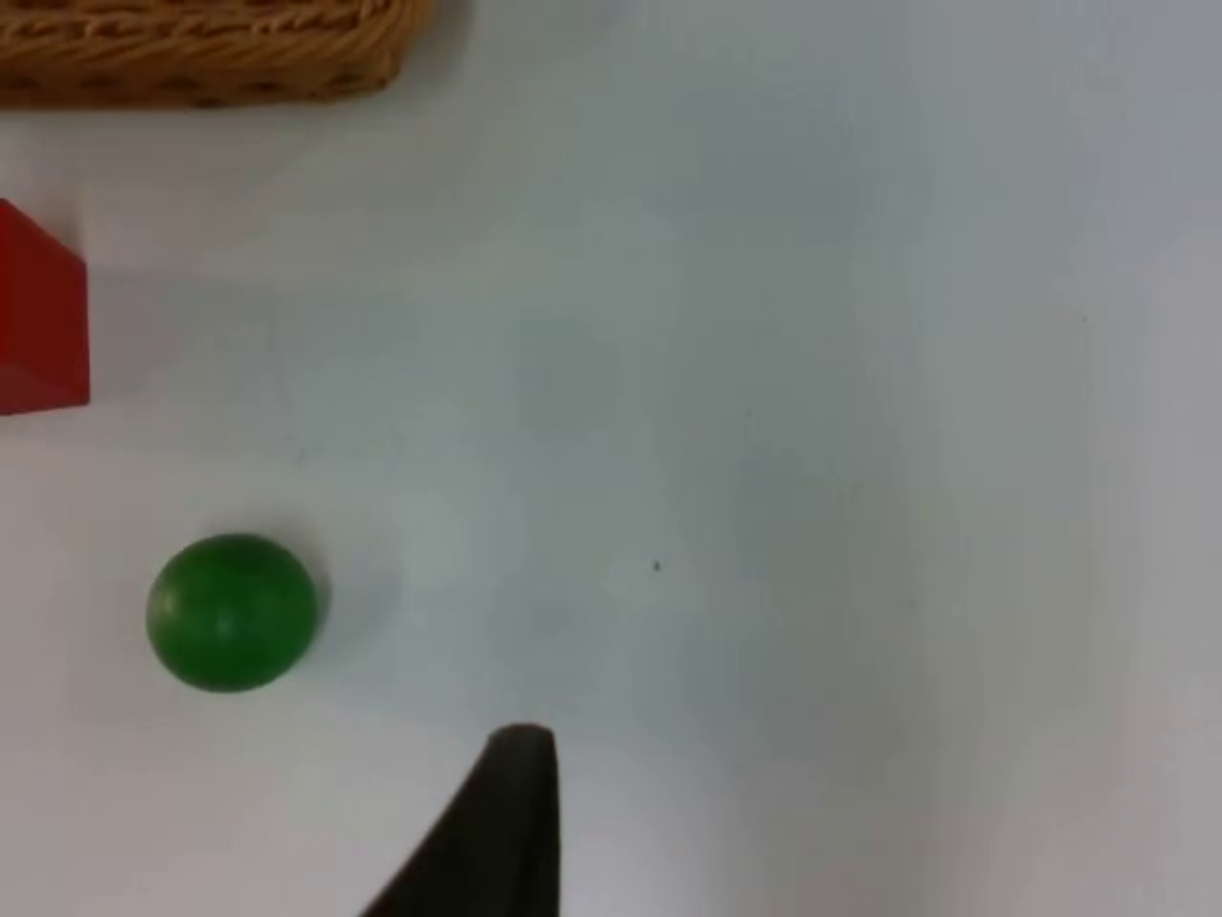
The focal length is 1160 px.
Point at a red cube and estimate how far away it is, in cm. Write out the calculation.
Position in the image: (44, 297)
Endpoints: (44, 232), (44, 407)
Size in the image = 407 - 232 = 175 px
Real size ≈ 5.2 cm
Depth = focal length × real size / size in the image = 1160 × 5.2 / 175 = 34.5 cm
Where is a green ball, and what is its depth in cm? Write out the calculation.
Position in the image: (235, 616)
Endpoints: (233, 535), (233, 690)
Size in the image = 690 - 535 = 155 px
Real size ≈ 4.3 cm
Depth = focal length × real size / size in the image = 1160 × 4.3 / 155 = 32.2 cm
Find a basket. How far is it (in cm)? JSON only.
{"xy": [69, 52], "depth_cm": 32.1}
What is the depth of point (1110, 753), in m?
0.336
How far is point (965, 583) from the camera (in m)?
0.347
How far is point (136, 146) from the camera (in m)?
0.385
